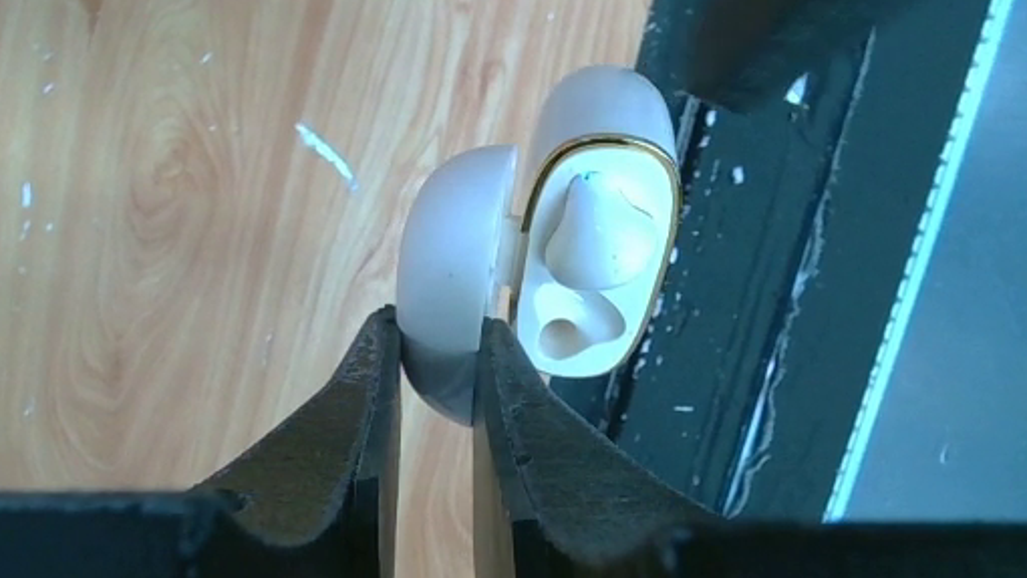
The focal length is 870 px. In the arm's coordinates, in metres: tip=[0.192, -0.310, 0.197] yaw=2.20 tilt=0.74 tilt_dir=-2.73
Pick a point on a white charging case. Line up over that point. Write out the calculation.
White charging case: at (560, 234)
Spot straight below the gripper: (343, 192)
Gap right in the image ≈ 0.013 m
Gap up in the image ≈ 0.021 m (as if seen from straight overhead; perspective puts the point's pixel below the landing spot)
Image right, in the arm's axes = (cos(yaw), sin(yaw)) = (cos(2.20), sin(2.20)) = (-0.589, 0.808)
Image up, in the arm's axes = (-sin(yaw), cos(yaw)) = (-0.808, -0.589)
Move = gap right * image right + gap up * image up = 0.013 * (-0.589, 0.808) + 0.021 * (-0.808, -0.589) = (-0.025, -0.002) m
Goal = tip + move = (0.192, -0.310) + (-0.025, -0.002) = (0.167, -0.312) m
Length of the move = sqrt((-0.025)^2 + (-0.002)^2) = 0.025 m
Lined up already (within 0.02 m)? 0.025 >= 0.02, so no
